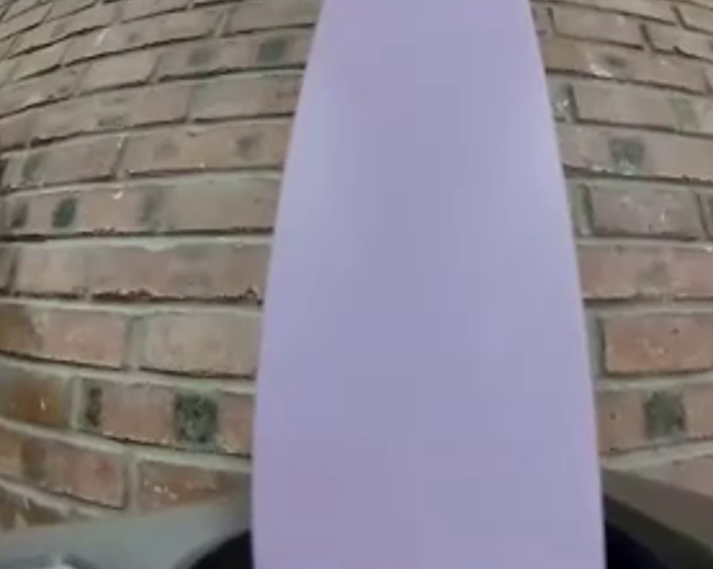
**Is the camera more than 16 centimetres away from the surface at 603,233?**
yes

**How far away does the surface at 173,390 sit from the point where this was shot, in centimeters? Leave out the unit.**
30.8

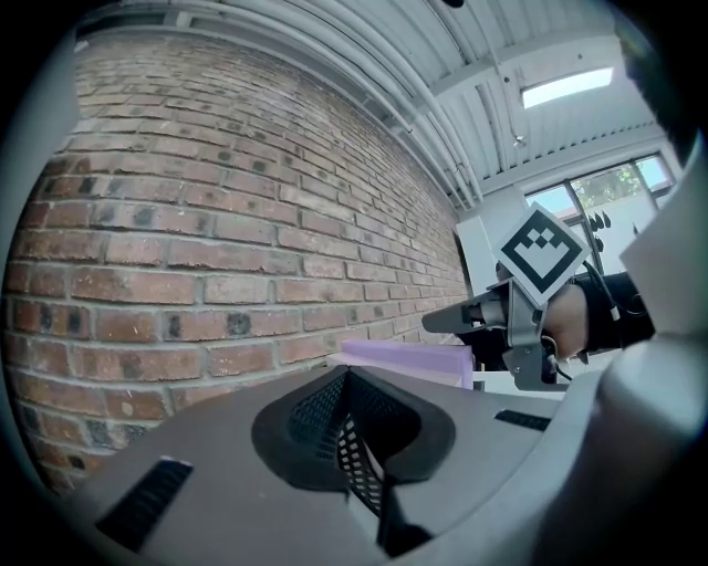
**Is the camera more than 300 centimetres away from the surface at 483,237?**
no

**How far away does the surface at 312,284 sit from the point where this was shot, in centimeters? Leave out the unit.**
36.2

